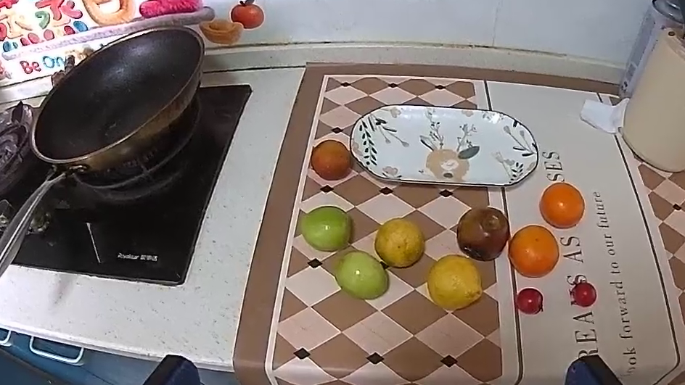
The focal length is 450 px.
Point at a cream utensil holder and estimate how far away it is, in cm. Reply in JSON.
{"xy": [677, 103], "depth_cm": 54.5}
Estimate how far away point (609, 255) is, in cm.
55.4
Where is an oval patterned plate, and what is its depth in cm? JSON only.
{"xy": [399, 142], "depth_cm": 66.5}
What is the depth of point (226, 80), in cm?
78.0
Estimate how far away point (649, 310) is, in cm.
50.5
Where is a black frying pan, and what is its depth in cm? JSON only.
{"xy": [129, 93], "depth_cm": 65.8}
